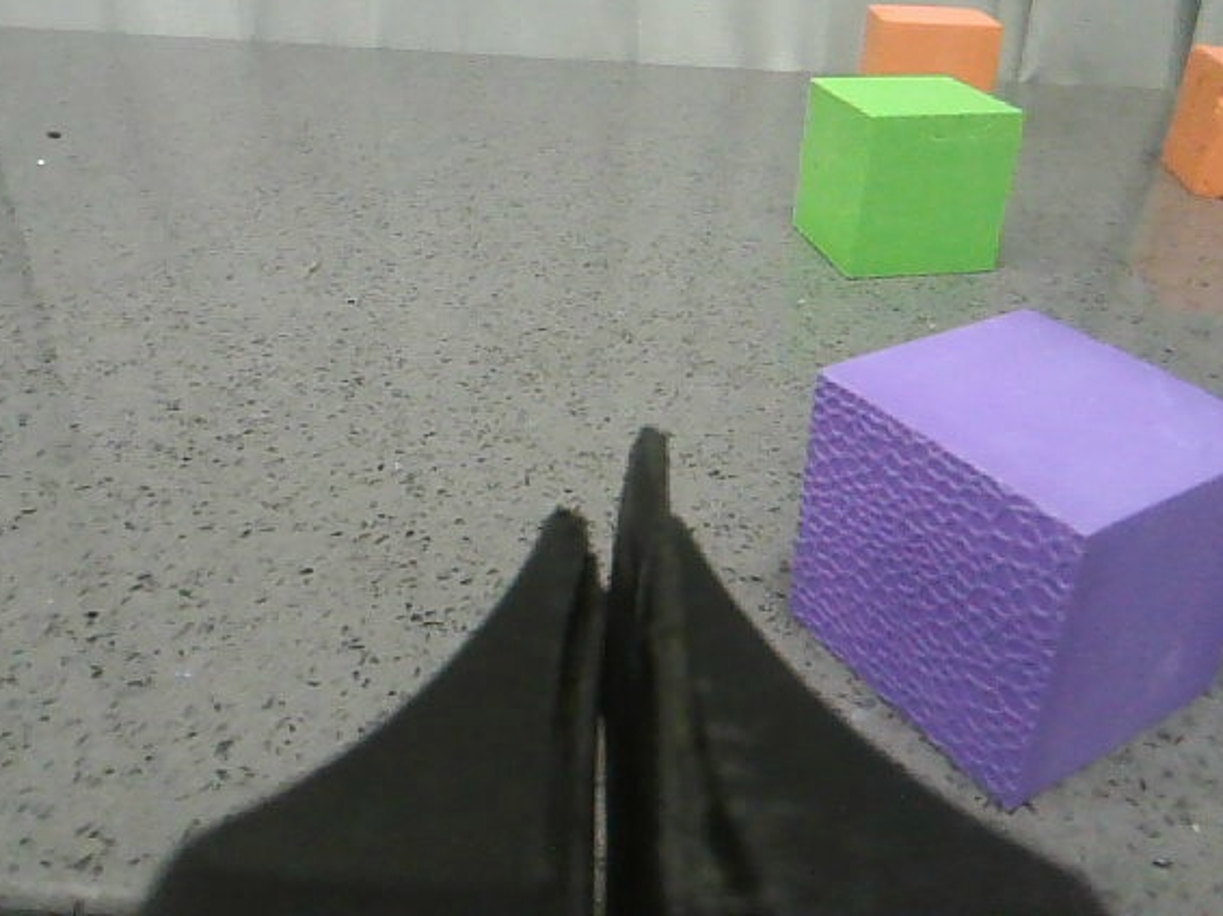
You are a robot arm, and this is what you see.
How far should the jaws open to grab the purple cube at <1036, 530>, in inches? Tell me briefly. A gripper closing on the purple cube at <1036, 530> needs an opening of about 3.3 in.
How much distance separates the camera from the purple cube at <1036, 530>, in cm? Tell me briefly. The purple cube at <1036, 530> appears at a camera distance of 16.6 cm.
